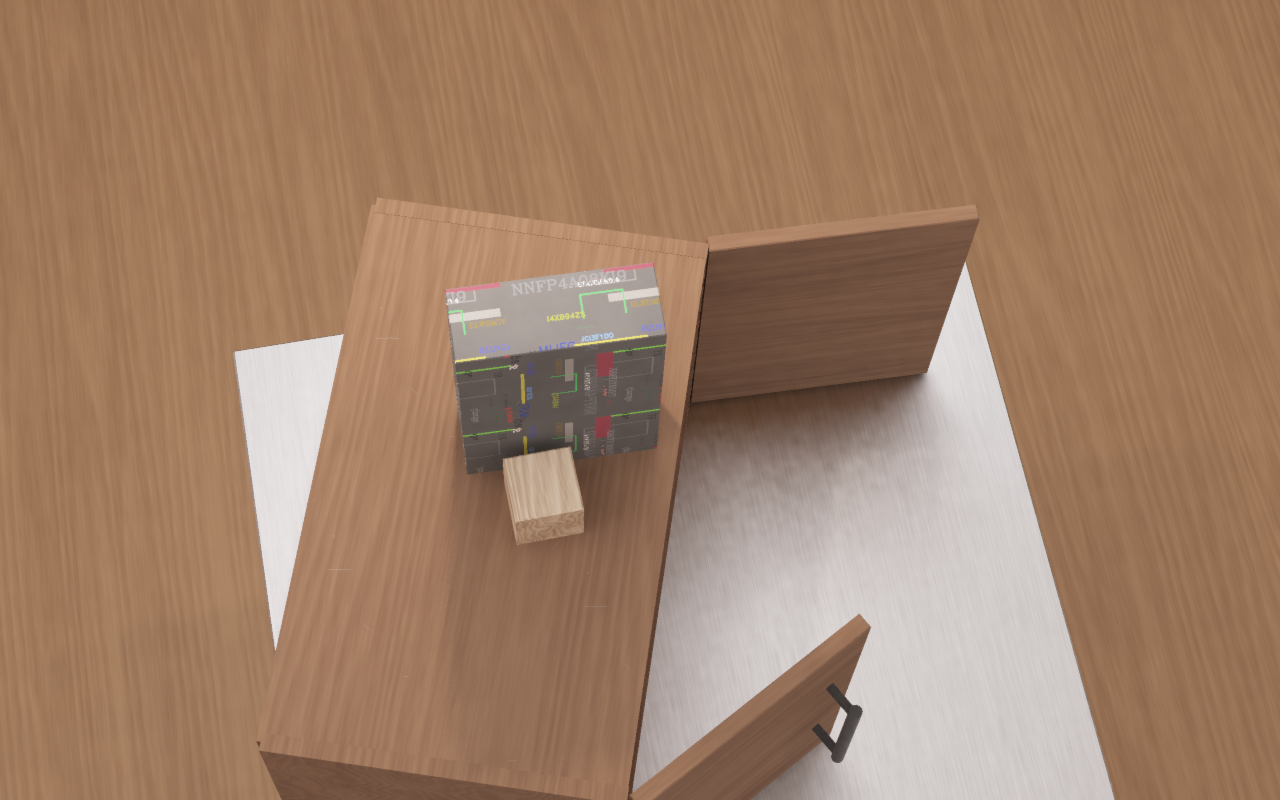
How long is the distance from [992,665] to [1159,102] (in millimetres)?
1377

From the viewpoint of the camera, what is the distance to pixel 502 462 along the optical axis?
1800 mm

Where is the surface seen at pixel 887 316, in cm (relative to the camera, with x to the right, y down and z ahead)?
(22.0, -7.4, 206.6)

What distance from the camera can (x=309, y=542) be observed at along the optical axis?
5.858 ft

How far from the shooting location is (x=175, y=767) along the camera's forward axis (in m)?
2.815

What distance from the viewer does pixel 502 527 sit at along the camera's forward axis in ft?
5.889

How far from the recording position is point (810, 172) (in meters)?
3.170

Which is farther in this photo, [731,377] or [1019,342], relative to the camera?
[1019,342]

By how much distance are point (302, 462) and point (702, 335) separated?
397 mm

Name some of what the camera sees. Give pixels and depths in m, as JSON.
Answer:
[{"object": "cube", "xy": [543, 495], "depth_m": 1.750}]

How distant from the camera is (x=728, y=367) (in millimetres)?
2117

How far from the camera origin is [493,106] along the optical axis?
10.491ft

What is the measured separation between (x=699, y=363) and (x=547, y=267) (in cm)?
25.9

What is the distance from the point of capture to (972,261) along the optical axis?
312.2 centimetres

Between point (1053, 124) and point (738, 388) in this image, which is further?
point (1053, 124)

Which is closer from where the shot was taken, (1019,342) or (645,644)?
(645,644)

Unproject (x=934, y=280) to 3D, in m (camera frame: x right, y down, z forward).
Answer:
(0.255, -0.103, 2.012)

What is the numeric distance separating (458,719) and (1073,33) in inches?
73.56
